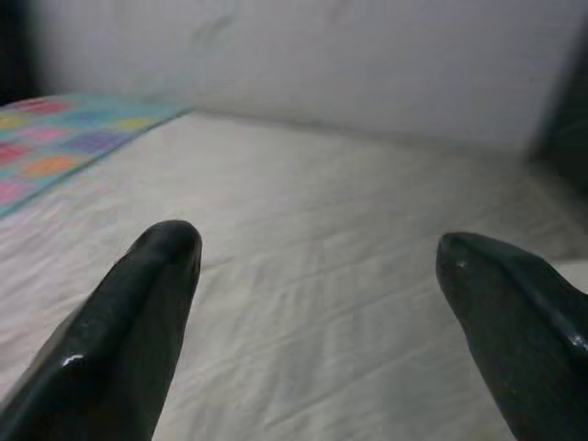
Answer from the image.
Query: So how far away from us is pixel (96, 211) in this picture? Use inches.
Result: The camera is 30.5 inches from pixel (96, 211).
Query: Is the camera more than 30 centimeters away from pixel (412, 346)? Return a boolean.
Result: true
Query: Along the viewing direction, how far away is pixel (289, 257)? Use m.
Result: 0.707 meters, roughly.
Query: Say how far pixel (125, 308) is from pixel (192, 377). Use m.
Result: 0.461 meters or so.
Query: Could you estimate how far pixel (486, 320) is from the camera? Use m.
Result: It's 0.079 meters away.
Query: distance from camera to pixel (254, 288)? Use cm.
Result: Roughly 62.5 centimeters from the viewpoint.
